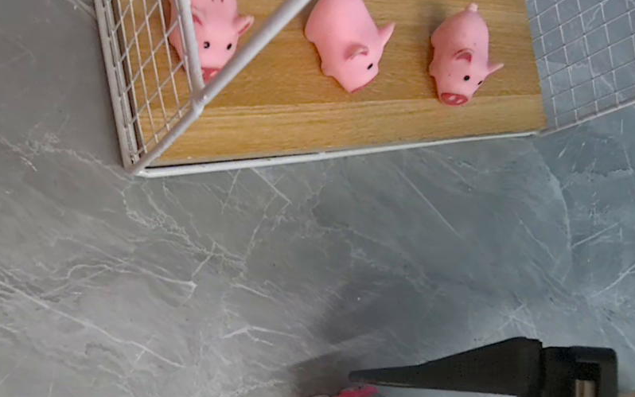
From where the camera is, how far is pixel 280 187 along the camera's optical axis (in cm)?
28.8

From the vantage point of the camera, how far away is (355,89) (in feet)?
0.982

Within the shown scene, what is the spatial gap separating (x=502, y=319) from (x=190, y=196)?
227mm

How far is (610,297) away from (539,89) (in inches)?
6.33

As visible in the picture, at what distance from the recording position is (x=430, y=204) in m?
0.350

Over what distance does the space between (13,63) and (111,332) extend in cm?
11.5

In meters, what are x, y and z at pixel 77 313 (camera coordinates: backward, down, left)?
(-0.214, 0.046, 0.104)

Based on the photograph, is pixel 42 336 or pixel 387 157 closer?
pixel 42 336

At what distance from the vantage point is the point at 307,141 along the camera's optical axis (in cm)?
28.6

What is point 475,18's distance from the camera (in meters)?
0.339

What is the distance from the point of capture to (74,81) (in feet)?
0.769

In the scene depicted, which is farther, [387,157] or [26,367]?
[387,157]

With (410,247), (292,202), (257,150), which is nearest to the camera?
(257,150)

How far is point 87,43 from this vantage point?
0.793 ft

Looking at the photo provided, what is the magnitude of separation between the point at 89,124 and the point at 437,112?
0.205 meters

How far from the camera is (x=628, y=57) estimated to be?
51.2 cm

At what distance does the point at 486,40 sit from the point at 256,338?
20.9 cm

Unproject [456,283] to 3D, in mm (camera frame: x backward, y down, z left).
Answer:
(-351, 52, -84)

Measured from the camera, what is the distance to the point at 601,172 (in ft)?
1.518

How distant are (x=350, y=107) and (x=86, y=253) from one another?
0.160m

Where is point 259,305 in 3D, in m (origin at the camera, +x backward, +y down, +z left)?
(-0.266, 0.051, 0.030)

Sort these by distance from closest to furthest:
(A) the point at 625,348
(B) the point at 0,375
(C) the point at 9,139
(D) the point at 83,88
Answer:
(B) the point at 0,375 < (C) the point at 9,139 < (D) the point at 83,88 < (A) the point at 625,348

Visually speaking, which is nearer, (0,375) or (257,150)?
(0,375)
